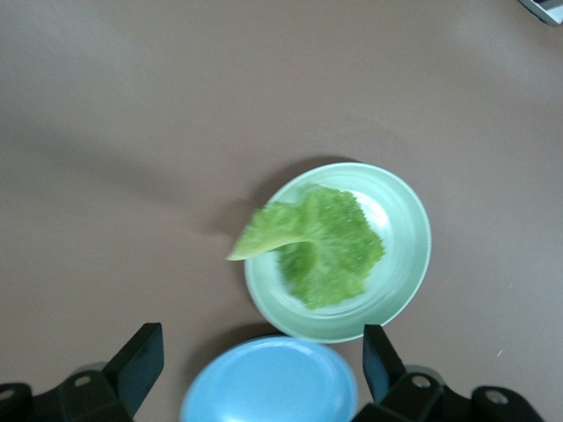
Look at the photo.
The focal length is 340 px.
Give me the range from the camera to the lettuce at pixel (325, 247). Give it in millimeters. 348 mm
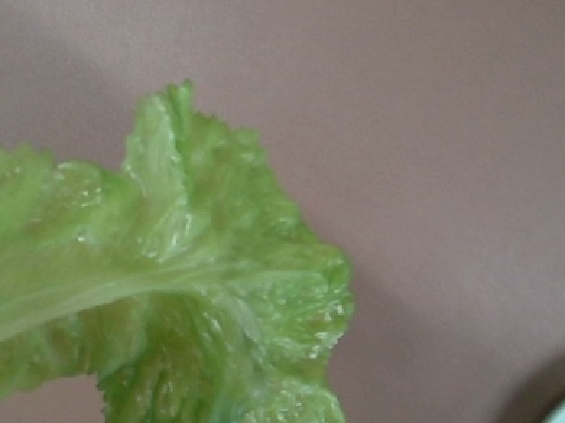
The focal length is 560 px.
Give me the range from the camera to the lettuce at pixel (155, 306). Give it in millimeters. 154 mm
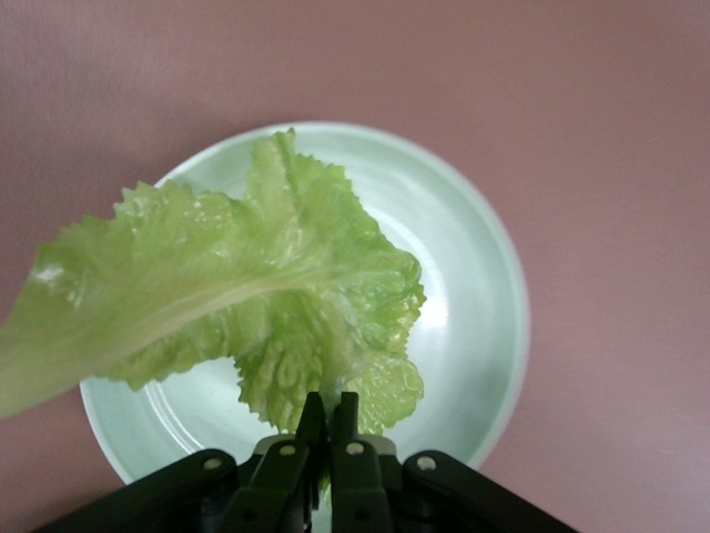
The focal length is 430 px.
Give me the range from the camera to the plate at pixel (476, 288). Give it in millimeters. 215 mm
